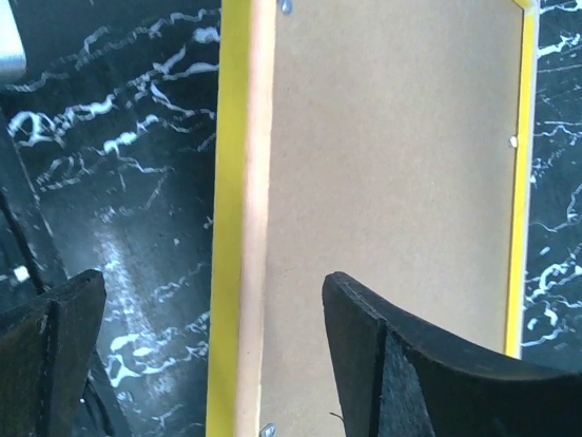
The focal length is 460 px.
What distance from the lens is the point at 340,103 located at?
23.6 centimetres

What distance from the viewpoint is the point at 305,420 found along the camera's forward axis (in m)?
0.222

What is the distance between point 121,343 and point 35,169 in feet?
0.543

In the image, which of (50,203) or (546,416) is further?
(50,203)

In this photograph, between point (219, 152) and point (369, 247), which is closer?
point (219, 152)

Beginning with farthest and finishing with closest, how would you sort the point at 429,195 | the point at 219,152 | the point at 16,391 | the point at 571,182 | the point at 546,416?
the point at 571,182 > the point at 429,195 > the point at 219,152 > the point at 16,391 > the point at 546,416

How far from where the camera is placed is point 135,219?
37.8cm

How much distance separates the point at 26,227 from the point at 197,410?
0.709 ft

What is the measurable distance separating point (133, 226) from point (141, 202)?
0.022 m

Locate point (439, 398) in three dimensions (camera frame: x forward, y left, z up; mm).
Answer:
(71, -22, -27)

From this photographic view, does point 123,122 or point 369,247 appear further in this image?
point 123,122

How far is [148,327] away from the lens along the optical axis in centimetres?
38.2

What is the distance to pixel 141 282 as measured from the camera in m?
0.380

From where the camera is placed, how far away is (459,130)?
33.8 cm

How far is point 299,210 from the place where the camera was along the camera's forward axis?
0.708 feet

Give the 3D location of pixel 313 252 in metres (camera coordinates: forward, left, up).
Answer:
(0.224, -0.010, -0.017)

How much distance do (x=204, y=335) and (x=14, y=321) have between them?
0.312 m

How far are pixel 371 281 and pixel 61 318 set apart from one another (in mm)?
186

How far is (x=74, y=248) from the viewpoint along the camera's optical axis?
36.9 centimetres

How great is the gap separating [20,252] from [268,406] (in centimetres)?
27.6

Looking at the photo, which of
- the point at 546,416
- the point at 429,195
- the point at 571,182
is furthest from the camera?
the point at 571,182

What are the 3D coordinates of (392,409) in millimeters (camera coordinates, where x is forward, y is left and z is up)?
(90, -19, -37)

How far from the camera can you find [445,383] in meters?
0.069
